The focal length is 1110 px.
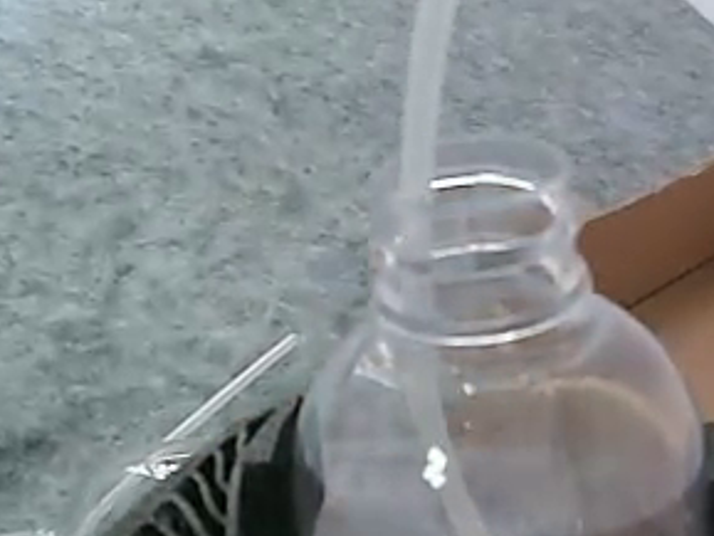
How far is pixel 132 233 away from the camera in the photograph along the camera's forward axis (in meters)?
0.39

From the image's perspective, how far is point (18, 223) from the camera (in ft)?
1.24

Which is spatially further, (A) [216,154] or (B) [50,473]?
(A) [216,154]

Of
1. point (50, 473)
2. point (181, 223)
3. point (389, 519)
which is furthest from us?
point (181, 223)

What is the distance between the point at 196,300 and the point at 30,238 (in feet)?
0.18

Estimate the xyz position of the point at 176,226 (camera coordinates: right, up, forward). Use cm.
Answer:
(-6.2, 1.5, 39.5)

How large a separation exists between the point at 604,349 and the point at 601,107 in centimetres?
44.8

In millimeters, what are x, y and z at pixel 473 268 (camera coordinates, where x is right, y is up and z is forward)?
(11, 0, 108)

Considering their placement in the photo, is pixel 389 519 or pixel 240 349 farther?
pixel 240 349

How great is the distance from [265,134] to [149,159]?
0.163 ft

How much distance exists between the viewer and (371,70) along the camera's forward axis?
502 mm

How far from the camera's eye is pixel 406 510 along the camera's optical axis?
10.8 centimetres

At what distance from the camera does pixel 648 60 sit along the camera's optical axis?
586mm

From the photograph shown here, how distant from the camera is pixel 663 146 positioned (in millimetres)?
526

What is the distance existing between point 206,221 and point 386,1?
0.675 ft

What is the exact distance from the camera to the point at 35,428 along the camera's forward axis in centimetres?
31.9

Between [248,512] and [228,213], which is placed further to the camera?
[228,213]

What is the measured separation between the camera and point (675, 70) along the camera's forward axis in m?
0.58

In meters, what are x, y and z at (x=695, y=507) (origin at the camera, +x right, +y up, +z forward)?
(0.033, -0.024, 0.107)

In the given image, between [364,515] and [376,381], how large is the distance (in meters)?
0.01

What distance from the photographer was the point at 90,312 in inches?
13.99

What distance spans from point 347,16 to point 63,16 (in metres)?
0.13

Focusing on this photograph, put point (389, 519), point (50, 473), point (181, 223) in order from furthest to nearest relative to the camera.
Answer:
point (181, 223) → point (50, 473) → point (389, 519)
